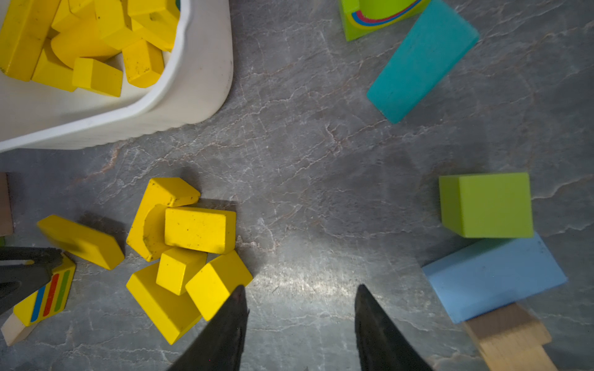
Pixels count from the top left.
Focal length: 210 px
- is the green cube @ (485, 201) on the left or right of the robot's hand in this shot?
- right
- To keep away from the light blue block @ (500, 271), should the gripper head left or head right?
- left
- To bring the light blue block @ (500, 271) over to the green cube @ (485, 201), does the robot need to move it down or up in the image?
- up
